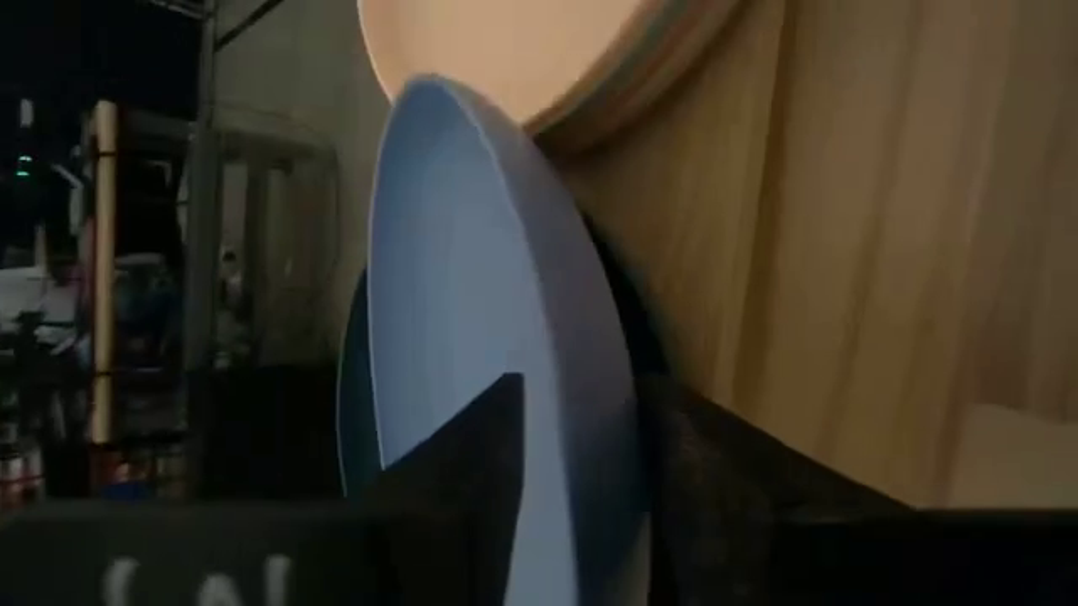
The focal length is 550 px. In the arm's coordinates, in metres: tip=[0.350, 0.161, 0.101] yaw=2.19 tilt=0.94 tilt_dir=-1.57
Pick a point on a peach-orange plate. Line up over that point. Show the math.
Peach-orange plate: at (529, 49)
Where the gripper would land: (811, 395)
Gap right in the image ~ -0.061 m
Gap up in the image ~ 0.123 m
Image right, in the arm's axes = (cos(yaw), sin(yaw)) = (cos(2.19), sin(2.19)) = (-0.580, 0.814)
Image up, in the arm's axes = (-sin(yaw), cos(yaw)) = (-0.814, -0.580)
Move = gap right * image right + gap up * image up = -0.061 * (-0.580, 0.814) + 0.123 * (-0.814, -0.580) = (-0.065, -0.121) m
New position = tip + move = (0.350, 0.161) + (-0.065, -0.121) = (0.285, 0.040) m
Distance to move = sqrt((-0.065)**2 + (-0.121)**2) = 0.137 m
Lined up before the move (within 0.02 m)? 0.137 >= 0.02, so no
